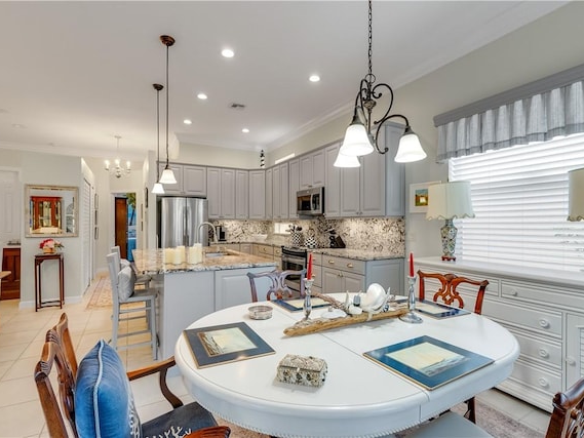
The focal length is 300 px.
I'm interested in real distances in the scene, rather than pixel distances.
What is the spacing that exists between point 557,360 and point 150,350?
135 inches

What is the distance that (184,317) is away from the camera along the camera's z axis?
2.65m

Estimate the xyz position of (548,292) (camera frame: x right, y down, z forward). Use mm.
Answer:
(1669, 481, 1991)

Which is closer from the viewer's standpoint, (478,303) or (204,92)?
(478,303)

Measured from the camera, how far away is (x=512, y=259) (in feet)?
8.89

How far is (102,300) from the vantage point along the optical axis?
16.8 feet

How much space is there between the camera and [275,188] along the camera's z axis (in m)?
5.92

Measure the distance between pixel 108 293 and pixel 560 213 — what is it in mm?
6528

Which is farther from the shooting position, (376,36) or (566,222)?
(376,36)

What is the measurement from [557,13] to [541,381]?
2.69 metres

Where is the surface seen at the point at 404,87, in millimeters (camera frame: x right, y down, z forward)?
(1364, -1589, 3693)

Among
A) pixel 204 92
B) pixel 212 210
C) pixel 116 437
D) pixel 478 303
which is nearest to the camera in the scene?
pixel 116 437

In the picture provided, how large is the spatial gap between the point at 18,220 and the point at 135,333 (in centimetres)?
506

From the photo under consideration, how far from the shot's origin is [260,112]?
192 inches

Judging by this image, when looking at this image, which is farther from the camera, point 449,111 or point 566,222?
point 449,111

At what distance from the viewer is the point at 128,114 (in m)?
4.90

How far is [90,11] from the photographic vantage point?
253cm

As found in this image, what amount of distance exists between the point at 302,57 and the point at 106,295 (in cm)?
511

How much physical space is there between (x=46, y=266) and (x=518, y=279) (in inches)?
239

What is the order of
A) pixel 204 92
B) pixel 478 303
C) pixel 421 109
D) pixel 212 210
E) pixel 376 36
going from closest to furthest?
pixel 478 303
pixel 376 36
pixel 421 109
pixel 204 92
pixel 212 210

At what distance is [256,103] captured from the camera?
14.8ft

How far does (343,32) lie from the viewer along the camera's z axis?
2.82m

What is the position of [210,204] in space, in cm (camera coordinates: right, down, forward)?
(-160, -28, 601)
